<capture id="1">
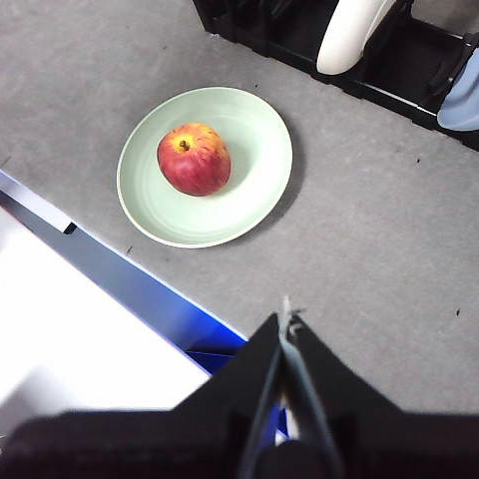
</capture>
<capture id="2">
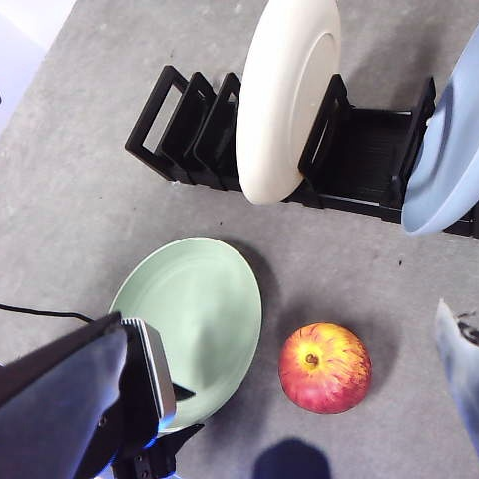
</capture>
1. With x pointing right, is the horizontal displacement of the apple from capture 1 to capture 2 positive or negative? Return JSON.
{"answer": "positive"}
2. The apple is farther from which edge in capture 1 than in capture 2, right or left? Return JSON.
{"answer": "right"}
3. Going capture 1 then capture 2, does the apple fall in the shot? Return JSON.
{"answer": "yes"}
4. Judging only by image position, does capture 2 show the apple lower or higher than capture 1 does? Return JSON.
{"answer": "lower"}
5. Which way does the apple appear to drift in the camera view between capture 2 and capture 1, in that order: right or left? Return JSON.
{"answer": "left"}
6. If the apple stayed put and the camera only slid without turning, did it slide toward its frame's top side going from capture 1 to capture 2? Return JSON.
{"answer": "yes"}
